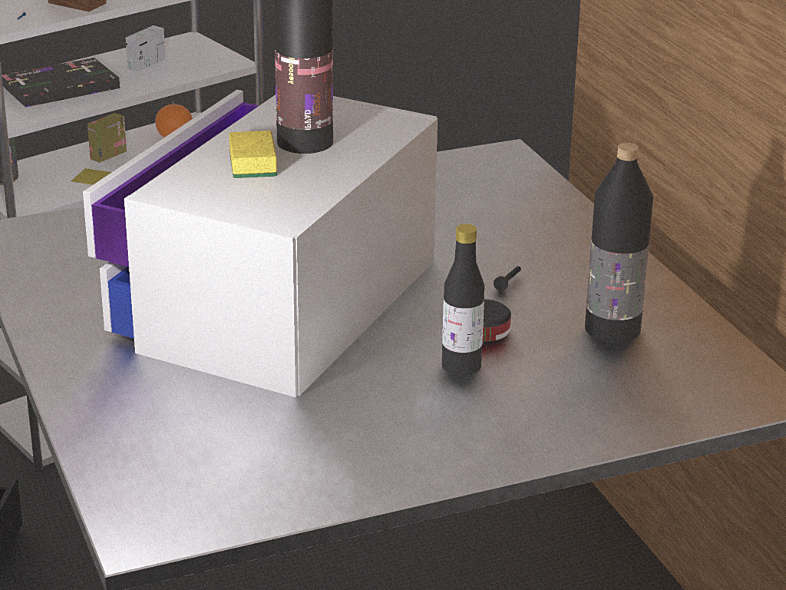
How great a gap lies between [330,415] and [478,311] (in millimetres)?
269

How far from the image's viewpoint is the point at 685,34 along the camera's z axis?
291.5cm

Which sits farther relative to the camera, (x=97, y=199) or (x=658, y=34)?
(x=658, y=34)

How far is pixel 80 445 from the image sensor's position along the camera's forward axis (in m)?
2.381

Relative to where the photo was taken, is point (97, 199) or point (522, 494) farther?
point (97, 199)

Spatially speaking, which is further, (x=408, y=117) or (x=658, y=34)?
(x=658, y=34)

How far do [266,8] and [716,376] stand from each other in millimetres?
3861

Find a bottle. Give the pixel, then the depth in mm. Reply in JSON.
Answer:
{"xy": [463, 307], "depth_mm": 2501}

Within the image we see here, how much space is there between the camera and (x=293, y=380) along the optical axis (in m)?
2.486

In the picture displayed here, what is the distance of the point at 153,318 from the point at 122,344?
0.100 m

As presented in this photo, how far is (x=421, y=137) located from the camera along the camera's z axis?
2705 mm

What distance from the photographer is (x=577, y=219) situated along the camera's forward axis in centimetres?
302.3

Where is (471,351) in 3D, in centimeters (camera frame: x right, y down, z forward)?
(11.7, 8.4, 254.0)

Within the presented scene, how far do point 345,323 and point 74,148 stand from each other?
123.7 cm

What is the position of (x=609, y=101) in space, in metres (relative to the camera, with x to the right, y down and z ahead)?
(0.408, -0.363, 3.211)

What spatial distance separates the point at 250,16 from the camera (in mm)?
6046

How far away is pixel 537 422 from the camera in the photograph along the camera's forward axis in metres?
2.446

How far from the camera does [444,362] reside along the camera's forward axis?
256.3 centimetres
